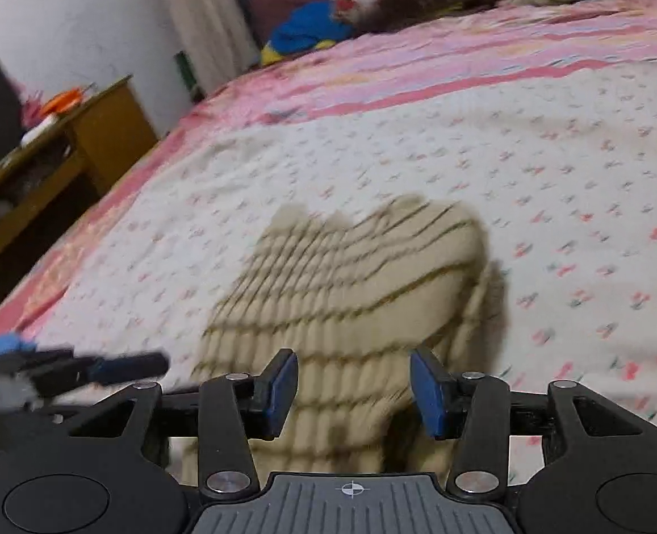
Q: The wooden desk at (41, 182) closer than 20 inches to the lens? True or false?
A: False
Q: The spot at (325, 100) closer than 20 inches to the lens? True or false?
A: False
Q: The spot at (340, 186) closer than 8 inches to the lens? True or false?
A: False
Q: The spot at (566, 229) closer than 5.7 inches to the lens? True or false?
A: False
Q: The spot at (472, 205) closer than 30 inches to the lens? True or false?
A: True
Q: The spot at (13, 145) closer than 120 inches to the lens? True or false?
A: True
